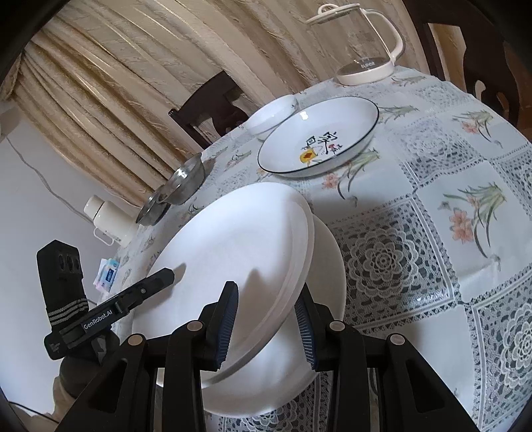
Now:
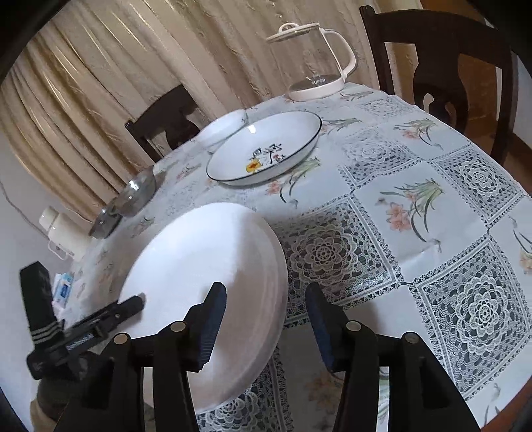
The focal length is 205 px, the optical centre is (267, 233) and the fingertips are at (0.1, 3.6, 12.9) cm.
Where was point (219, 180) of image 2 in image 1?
[272, 171]
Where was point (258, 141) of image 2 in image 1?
[311, 128]
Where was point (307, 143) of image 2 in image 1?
[367, 133]
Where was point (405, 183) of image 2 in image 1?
[468, 186]
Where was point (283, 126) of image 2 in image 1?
[337, 113]
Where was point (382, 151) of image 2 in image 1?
[443, 145]
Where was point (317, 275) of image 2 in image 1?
[375, 285]
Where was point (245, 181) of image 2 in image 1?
[300, 173]
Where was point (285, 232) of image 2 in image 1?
[344, 233]
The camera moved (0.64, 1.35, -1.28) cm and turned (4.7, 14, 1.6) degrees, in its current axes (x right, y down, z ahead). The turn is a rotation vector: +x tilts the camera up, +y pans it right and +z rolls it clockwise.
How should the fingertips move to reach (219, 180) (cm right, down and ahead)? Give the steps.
Same point in image 1: (272, 171)
Lens distortion: small
Without the rotation = (272, 171) rotated by (-4.7, -14, -1.6) degrees = (220, 188)
Parallax in y = 188 - 180 = 8 px, too small to triangulate
Depth by eye ~ 24.0 cm
Right of the camera ~ -5.8 cm
Down from the camera ~ -6.5 cm
From the fingertips = (right, down, depth) - fingertips = (-5.8, -6.5, 24.0) - (0.1, 3.6, 12.9) = (-5.9, -10.1, 11.1) cm
If I closed now, would that point be between the fingertips? no
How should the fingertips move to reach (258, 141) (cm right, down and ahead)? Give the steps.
Same point in image 1: (311, 128)
Lens distortion: too large to triangulate
Depth by eye ~ 31.4 cm
Right of the camera ~ -1.4 cm
Down from the camera ~ -15.3 cm
From the fingertips = (right, down, depth) - fingertips = (-1.4, -15.3, 31.4) - (0.1, 3.6, 12.9) = (-1.5, -18.9, 18.5) cm
If I closed now, would that point be between the fingertips? no
